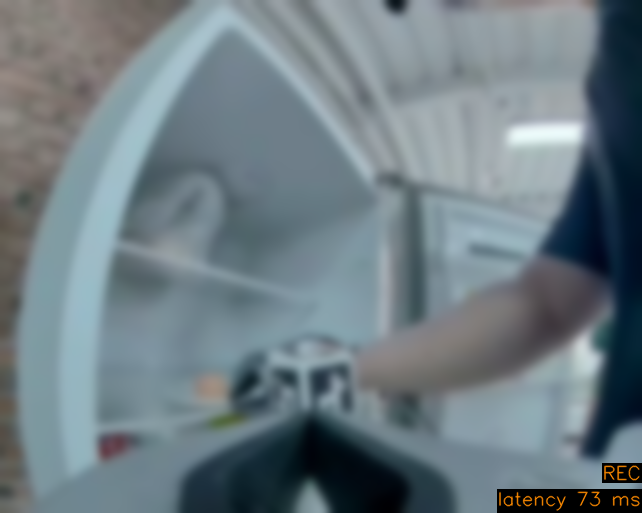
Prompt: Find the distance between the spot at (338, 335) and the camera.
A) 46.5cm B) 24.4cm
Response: A

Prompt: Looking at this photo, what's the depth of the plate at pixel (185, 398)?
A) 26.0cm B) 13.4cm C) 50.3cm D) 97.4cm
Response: A

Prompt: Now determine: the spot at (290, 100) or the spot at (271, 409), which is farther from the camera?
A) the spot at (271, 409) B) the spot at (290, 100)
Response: B

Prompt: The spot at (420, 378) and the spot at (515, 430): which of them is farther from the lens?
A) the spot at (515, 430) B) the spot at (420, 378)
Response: A

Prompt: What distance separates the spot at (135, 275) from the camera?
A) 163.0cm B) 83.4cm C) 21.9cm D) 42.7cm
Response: D

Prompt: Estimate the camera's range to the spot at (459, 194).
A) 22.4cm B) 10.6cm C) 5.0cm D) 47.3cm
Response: D

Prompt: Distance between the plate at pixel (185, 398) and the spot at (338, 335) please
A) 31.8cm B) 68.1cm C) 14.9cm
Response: A

